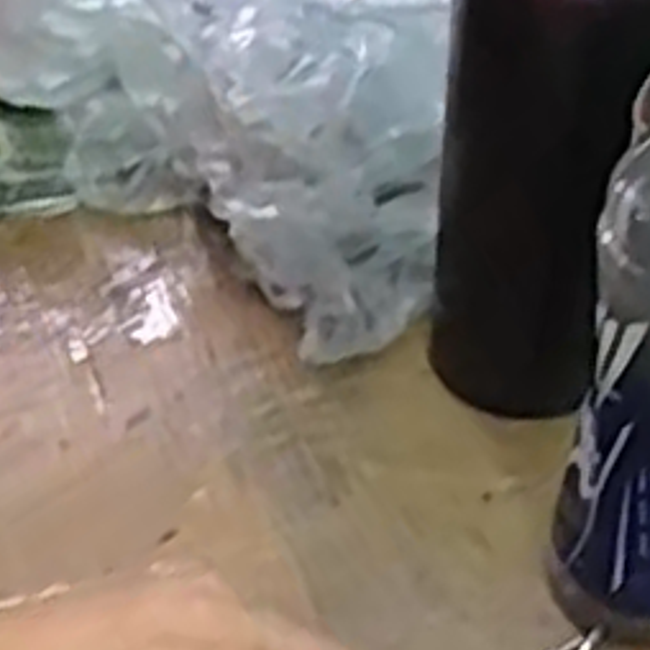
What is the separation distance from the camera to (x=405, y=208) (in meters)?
0.649

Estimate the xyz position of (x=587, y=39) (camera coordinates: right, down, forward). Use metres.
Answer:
(0.087, -0.094, 0.515)

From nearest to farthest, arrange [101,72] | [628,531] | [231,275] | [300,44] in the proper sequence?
[628,531] < [300,44] < [231,275] < [101,72]

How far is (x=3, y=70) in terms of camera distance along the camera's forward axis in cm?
76.0

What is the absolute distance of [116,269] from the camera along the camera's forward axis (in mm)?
682

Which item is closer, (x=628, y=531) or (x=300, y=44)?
(x=628, y=531)

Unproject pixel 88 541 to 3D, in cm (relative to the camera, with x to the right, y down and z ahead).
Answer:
(-8.6, 7.9, 55.7)

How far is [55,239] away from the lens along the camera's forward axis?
0.701 metres

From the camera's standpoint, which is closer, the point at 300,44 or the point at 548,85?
the point at 548,85

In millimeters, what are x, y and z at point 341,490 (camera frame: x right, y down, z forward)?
(6, 63, 580)

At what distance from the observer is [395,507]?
57.1 cm

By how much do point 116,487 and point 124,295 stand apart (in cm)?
11.4

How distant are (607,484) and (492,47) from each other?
0.156 m

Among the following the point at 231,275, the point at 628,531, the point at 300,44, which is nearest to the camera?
the point at 628,531

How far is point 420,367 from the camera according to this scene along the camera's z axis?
630mm

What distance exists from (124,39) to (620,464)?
0.366 metres

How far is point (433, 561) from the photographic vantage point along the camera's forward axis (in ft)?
1.806

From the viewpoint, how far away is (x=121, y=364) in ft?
2.083

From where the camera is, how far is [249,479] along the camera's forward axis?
1.915ft

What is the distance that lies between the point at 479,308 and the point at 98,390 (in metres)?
0.158

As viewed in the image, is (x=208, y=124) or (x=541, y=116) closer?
(x=541, y=116)
